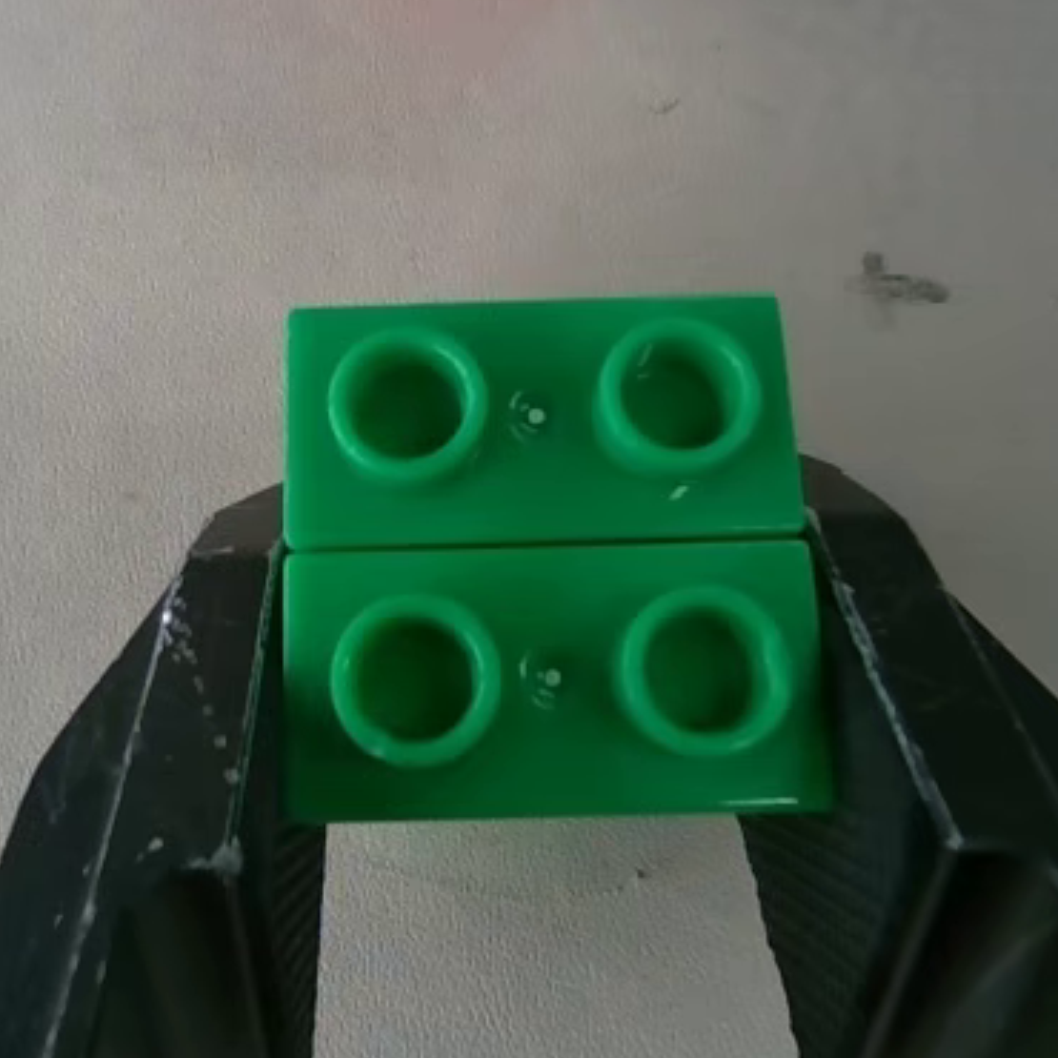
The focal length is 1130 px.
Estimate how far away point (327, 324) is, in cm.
7.8
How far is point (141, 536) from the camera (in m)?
0.11
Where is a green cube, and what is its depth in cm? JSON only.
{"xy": [481, 421], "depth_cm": 7.4}
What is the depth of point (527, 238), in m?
0.12
